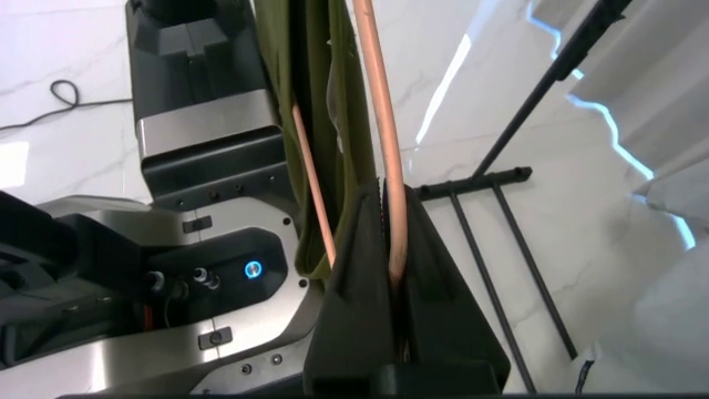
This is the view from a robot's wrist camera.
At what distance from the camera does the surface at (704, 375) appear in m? 0.383 m.
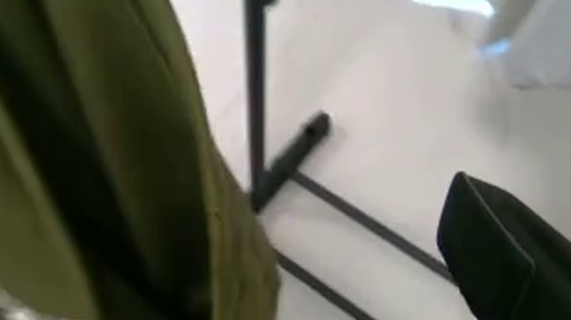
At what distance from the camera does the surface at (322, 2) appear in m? 1.326 m.
